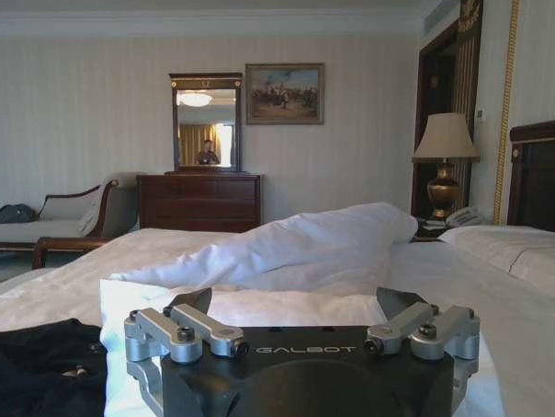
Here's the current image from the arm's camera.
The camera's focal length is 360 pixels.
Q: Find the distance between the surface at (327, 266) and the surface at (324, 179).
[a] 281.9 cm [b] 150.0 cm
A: [a] 281.9 cm
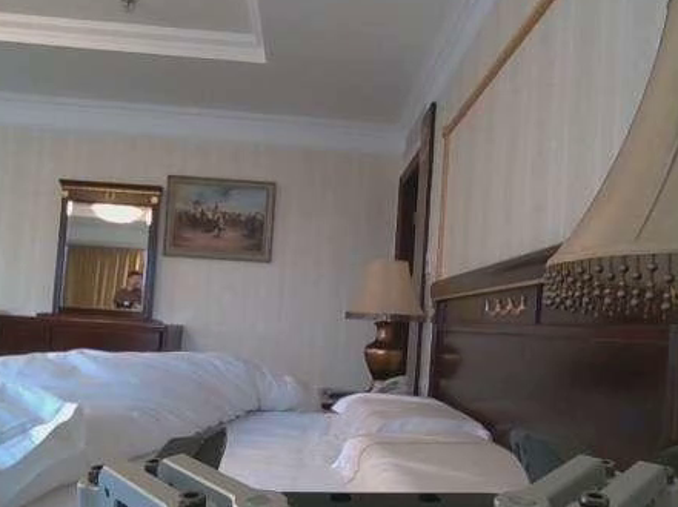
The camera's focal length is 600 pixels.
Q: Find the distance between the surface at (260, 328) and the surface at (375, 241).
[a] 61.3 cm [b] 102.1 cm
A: [b] 102.1 cm
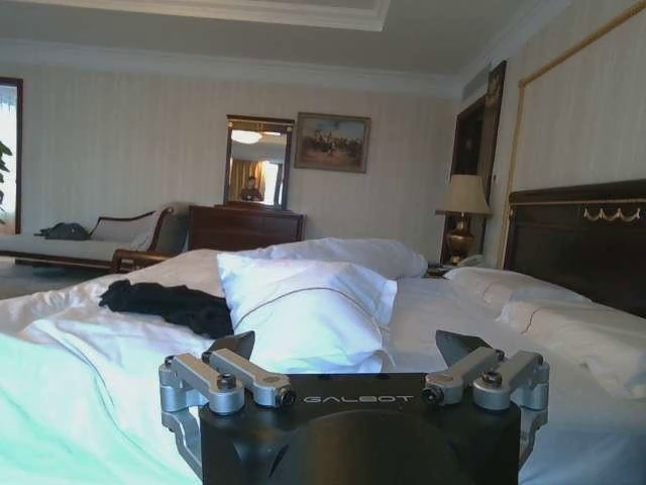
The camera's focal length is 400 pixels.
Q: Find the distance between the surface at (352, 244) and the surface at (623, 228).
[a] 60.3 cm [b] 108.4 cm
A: [b] 108.4 cm
